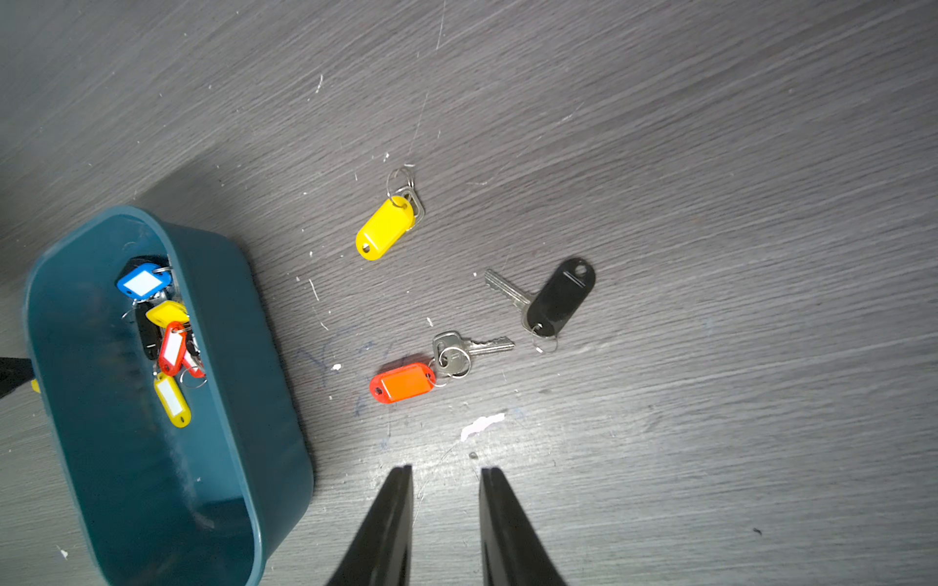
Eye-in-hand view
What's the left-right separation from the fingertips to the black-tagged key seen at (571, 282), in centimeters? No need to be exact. It's 7 cm to the right.
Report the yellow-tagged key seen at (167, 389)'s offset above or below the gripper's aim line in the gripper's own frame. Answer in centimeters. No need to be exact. You'd move 11 cm down.
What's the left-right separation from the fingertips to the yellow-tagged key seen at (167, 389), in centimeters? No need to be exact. It's 25 cm to the left.
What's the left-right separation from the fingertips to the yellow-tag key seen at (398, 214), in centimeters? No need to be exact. It's 4 cm to the left.
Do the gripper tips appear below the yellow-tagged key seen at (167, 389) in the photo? Yes.
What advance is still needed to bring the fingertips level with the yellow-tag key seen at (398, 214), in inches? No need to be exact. 6 in or so.
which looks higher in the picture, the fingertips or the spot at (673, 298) The spot at (673, 298) is higher in the picture.
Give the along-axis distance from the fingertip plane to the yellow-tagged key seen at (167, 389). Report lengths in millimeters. About 154 mm along the axis.
